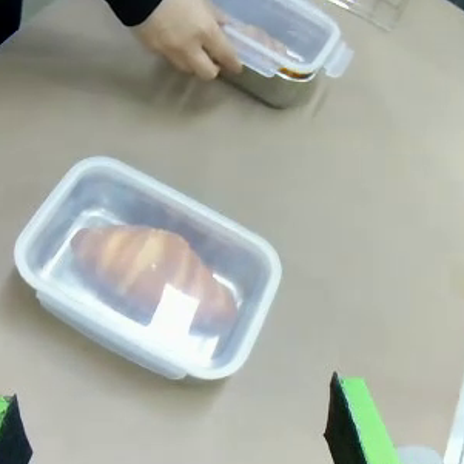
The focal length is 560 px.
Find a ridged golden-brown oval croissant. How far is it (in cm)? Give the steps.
Location: (130, 262)
Endpoints: (76, 261), (226, 287)
Apparent size = √((226 − 76)² + (287 − 261)²) = 152 px
Physical size ≈ 12.8 cm
Depth = focal length × physical size ÷ apparent size = 560 × 12.8 ÷ 152 = 47.2 cm
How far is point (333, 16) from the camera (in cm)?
74.7
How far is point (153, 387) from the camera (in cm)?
43.6
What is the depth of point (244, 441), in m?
0.43
